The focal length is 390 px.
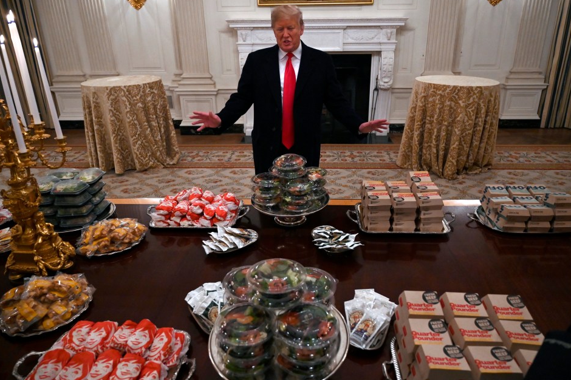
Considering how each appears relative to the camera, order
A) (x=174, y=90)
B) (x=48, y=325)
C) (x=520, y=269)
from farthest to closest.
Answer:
(x=174, y=90), (x=520, y=269), (x=48, y=325)

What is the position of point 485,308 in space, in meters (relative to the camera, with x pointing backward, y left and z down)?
(-0.93, -0.48, 0.28)

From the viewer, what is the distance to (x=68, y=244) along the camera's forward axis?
137 centimetres

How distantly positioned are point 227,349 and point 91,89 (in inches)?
147

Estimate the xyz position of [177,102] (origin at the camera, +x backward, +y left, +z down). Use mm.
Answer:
(-5717, 1587, -1292)

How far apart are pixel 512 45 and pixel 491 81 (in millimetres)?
1901

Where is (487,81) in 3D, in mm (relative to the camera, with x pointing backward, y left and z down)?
(-3949, -2045, -1098)

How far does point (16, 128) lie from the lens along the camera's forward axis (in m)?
1.09

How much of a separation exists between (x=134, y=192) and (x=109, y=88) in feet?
3.55

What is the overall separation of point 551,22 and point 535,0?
0.42 metres

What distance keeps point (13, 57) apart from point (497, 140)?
22.2 ft

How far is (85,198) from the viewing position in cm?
155

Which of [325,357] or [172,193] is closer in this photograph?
[325,357]

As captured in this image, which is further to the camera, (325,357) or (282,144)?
(282,144)

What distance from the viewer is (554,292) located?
45.5 inches

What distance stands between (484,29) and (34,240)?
5779mm

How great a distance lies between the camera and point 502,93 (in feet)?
18.0

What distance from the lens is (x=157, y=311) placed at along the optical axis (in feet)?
3.66

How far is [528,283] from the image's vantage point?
1.20 metres

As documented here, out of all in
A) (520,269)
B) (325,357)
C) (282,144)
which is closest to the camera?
(325,357)

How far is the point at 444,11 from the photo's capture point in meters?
5.03

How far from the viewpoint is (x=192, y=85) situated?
5.46 metres
